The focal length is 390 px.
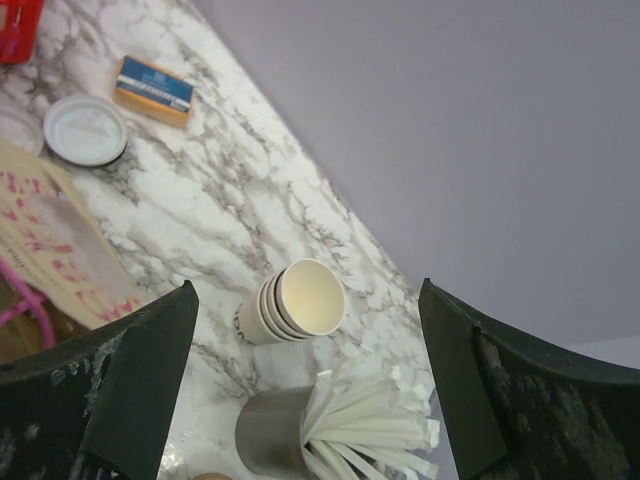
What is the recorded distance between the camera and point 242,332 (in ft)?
1.69

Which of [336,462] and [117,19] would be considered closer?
[336,462]

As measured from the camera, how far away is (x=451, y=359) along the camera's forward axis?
114 mm

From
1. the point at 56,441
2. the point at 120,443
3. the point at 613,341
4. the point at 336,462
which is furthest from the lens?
the point at 613,341

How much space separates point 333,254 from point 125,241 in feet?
1.11

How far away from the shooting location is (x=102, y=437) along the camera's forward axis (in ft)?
0.28

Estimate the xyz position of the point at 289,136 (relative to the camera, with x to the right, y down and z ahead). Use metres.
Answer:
(-0.063, -0.199, 0.740)

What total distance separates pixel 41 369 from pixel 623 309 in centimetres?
71.7

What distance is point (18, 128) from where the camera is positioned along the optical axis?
1.546 feet

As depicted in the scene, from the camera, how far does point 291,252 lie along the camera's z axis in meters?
0.65

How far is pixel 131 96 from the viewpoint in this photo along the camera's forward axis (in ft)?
1.78

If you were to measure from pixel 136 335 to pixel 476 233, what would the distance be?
24.72 inches

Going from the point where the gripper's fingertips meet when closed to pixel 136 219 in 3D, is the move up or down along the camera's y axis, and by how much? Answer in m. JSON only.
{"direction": "up", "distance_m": 0.050}

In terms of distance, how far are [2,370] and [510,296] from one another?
2.368ft

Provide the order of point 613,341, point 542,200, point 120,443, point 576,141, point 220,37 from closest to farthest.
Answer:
point 120,443, point 576,141, point 542,200, point 613,341, point 220,37

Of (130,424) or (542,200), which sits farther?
(542,200)

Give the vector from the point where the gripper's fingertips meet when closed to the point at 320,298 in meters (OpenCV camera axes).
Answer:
(0.003, 0.046, 0.308)

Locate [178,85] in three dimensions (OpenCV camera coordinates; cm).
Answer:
(-21.9, -23.8, 59.3)

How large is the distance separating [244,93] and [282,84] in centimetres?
7.1

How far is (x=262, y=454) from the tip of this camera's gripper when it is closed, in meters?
0.38

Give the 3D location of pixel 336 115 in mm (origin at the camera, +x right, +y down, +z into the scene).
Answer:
(24, -220, 680)

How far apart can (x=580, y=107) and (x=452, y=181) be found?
0.644 ft

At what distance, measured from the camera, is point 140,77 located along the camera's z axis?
560mm

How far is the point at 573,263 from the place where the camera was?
58.5 centimetres

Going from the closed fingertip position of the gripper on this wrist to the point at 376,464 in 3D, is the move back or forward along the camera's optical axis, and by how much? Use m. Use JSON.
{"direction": "forward", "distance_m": 0.270}

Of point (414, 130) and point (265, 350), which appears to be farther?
point (414, 130)

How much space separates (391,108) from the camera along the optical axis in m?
0.62
